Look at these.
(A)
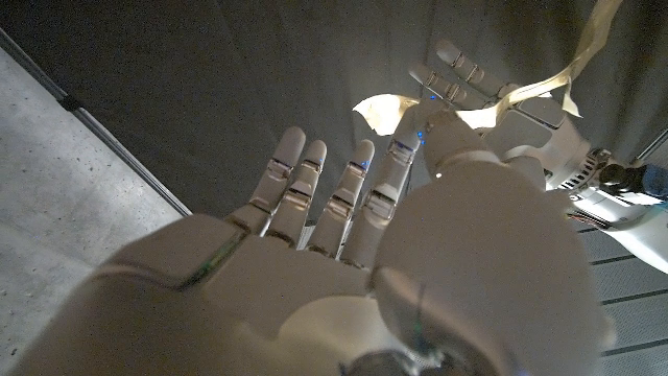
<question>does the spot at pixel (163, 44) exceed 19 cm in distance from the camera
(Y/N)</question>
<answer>Y.</answer>
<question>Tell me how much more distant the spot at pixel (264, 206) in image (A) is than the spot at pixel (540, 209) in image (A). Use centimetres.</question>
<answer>6.3 cm.</answer>
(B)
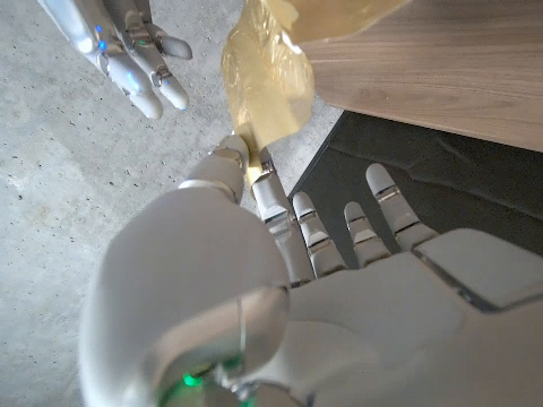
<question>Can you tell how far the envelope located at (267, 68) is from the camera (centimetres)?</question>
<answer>12.0 cm.</answer>
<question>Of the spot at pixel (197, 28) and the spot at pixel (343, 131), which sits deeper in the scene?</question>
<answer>The spot at pixel (343, 131).</answer>
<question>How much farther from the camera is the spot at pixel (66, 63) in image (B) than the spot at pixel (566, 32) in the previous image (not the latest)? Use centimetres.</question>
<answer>17.2 cm.</answer>
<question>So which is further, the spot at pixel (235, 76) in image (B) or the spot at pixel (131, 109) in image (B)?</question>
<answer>The spot at pixel (131, 109) in image (B).</answer>
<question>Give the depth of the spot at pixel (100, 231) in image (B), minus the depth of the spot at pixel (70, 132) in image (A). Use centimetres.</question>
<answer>25.6 cm.</answer>
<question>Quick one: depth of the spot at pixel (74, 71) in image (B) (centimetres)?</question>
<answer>65.5 cm.</answer>
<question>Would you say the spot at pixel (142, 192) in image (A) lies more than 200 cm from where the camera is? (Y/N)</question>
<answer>N.</answer>
